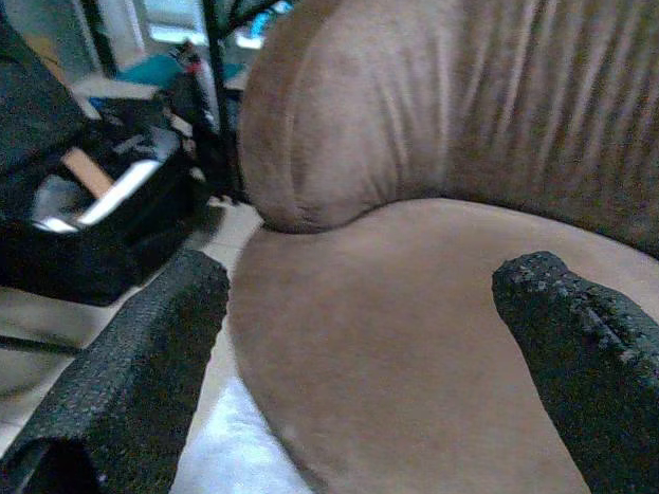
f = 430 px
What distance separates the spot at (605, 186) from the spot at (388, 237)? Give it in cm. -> I get 33.4cm.
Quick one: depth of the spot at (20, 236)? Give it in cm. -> Its depth is about 87.3cm.
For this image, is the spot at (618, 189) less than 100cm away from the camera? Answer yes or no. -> yes
